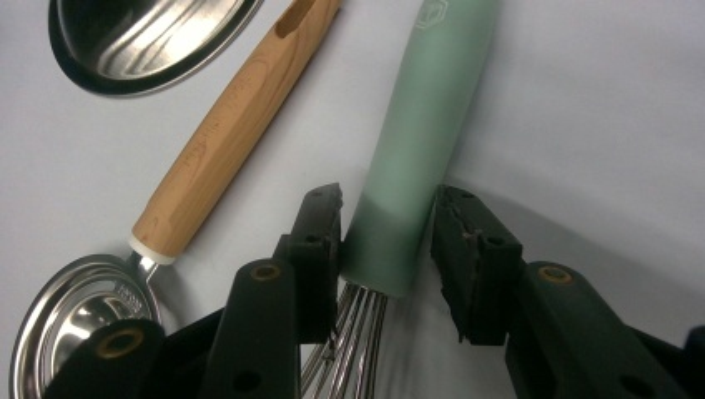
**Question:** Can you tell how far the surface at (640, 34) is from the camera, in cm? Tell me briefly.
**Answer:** About 11 centimetres from the camera.

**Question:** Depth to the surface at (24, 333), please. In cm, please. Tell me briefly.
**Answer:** 14 centimetres from the camera.

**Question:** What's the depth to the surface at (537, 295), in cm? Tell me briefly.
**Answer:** Roughly 6 centimetres.

